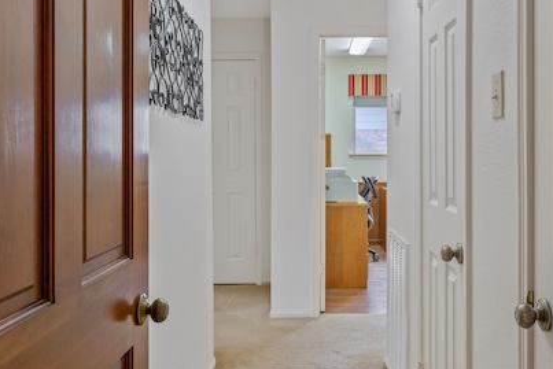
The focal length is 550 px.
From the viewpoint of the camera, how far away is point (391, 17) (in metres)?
2.79

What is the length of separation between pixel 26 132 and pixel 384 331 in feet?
10.8

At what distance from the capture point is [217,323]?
399cm

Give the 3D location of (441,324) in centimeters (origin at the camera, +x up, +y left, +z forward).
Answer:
(-49, -57, 189)

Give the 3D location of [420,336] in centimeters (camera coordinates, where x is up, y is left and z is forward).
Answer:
(-62, -59, 221)

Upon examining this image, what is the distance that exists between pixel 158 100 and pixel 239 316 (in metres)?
2.62

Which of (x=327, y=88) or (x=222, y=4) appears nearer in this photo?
(x=222, y=4)

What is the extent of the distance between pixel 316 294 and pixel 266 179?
56.3 inches

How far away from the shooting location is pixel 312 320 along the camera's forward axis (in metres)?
3.97

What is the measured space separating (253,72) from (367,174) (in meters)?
2.80

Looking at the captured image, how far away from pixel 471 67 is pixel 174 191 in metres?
1.17

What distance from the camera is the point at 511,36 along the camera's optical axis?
1.18 meters

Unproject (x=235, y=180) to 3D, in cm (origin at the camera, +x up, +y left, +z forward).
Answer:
(4, 37, 516)

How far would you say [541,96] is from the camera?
103 centimetres

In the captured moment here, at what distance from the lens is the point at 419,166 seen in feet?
7.13

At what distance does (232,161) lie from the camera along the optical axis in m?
5.16

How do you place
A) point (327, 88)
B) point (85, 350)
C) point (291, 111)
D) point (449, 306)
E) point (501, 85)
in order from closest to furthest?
point (85, 350) → point (501, 85) → point (449, 306) → point (291, 111) → point (327, 88)

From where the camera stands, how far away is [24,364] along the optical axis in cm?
71

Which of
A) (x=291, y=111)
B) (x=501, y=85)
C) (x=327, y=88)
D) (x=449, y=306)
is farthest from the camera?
(x=327, y=88)

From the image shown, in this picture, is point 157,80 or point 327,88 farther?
point 327,88

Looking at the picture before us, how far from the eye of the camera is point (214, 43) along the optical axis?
502cm

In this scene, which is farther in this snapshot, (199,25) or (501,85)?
(199,25)

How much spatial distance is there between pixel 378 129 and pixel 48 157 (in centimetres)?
674
